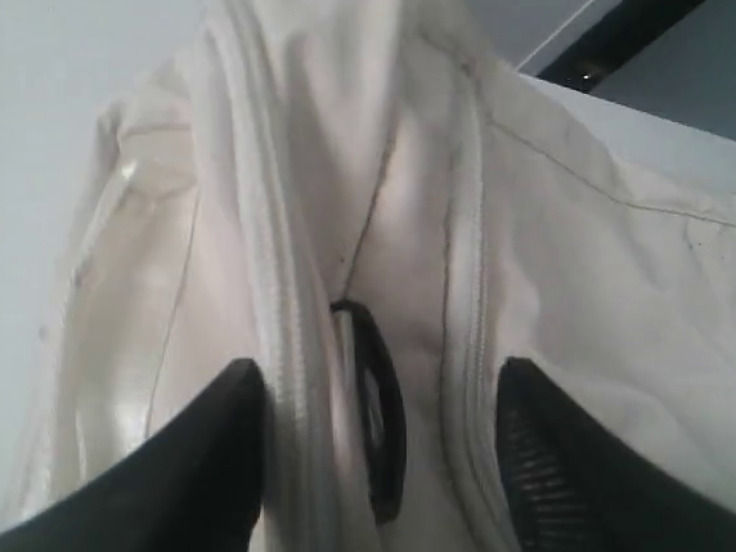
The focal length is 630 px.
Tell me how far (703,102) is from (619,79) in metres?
0.18

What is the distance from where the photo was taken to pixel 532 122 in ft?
0.87

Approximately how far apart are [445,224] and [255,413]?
5.12 inches

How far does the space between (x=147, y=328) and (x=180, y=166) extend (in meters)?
0.07

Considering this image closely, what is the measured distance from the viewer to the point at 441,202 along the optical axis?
21.7cm

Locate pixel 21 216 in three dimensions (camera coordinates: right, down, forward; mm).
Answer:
(-148, -26, 273)

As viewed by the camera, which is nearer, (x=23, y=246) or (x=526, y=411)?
(x=526, y=411)

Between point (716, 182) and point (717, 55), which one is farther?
point (717, 55)

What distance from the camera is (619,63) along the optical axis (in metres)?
1.15

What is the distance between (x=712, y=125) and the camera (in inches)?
50.41

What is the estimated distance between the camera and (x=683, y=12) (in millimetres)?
1059

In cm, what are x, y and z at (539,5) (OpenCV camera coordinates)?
(28.5, -44.9, 103.0)

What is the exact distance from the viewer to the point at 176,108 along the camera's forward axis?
29.4 cm

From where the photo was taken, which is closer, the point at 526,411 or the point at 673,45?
the point at 526,411

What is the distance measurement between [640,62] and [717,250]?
95.6 centimetres

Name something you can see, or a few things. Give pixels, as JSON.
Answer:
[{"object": "black end ring", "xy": [382, 444]}]

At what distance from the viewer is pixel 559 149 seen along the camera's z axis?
0.28m

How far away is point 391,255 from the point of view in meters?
0.21
